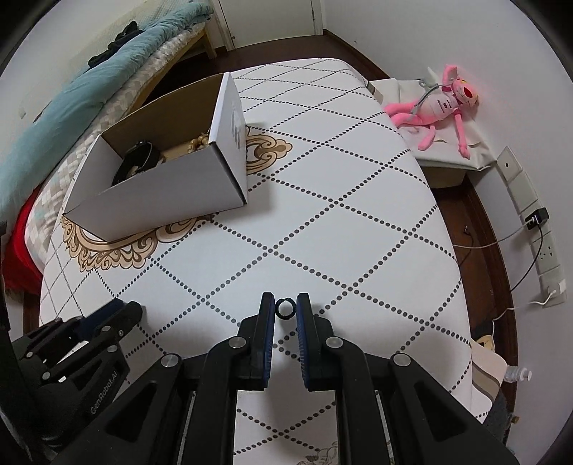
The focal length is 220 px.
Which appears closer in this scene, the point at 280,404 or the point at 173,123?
the point at 280,404

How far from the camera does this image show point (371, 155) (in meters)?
0.18

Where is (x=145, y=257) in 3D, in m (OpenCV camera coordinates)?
(-0.130, 0.013, 0.177)

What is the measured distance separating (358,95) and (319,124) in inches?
3.24

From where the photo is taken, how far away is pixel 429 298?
12.9cm

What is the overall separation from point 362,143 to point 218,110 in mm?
135

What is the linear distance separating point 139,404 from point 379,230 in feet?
0.56

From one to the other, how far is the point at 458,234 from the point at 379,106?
0.59 m

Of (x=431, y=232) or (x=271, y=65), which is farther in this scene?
(x=271, y=65)

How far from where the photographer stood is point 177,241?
0.18 meters

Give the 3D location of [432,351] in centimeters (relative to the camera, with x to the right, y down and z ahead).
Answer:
(10.3, 7.5, 11.4)

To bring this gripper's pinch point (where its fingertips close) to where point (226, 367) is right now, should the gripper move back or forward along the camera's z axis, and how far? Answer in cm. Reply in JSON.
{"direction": "back", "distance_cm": 6.9}

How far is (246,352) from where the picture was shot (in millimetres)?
71

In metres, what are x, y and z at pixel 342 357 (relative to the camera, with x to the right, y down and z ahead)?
(0.020, 0.039, 0.066)

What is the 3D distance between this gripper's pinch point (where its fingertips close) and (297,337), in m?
0.03

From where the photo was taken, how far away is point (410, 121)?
50.6cm

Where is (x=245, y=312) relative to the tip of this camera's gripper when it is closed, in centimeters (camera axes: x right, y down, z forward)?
(-2.9, 1.1, 1.7)

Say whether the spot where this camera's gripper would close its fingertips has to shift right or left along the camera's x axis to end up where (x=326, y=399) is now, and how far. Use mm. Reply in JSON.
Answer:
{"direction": "right", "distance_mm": 26}

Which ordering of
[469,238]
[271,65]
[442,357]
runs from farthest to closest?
[469,238] > [271,65] > [442,357]

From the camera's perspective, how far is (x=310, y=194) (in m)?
0.17

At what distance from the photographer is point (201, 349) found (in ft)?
0.46

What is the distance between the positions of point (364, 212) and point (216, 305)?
0.430 feet

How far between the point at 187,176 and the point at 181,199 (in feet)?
0.09

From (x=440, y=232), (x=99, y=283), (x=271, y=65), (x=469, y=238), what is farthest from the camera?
(x=469, y=238)

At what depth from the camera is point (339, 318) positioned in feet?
0.45

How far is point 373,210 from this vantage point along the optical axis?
0.16 metres

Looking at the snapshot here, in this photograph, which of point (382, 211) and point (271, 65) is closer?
point (382, 211)
